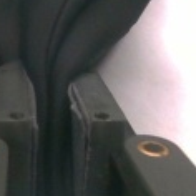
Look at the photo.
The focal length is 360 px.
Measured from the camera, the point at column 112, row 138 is 8 cm away.
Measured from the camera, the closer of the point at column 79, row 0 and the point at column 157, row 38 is the point at column 79, row 0.
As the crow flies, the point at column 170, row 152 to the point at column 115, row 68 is 11 cm.
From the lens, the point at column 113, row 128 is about 8 cm away.
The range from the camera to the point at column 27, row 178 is 8 cm.
